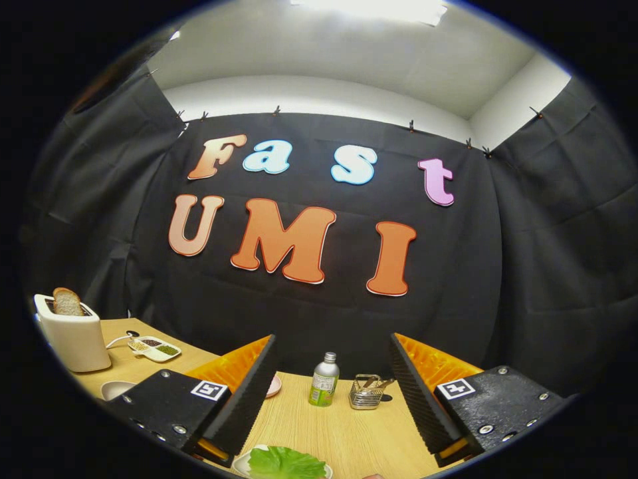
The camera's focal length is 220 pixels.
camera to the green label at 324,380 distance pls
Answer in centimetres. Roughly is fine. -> roughly 41 cm
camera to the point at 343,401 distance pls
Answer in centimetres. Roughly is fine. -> roughly 44 cm
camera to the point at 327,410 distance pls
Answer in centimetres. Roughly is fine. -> roughly 38 cm
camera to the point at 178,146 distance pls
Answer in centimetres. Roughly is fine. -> roughly 115 cm
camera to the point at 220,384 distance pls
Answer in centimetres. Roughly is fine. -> roughly 6 cm
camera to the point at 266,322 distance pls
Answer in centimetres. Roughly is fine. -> roughly 76 cm
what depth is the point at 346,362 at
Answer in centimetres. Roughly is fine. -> roughly 69 cm
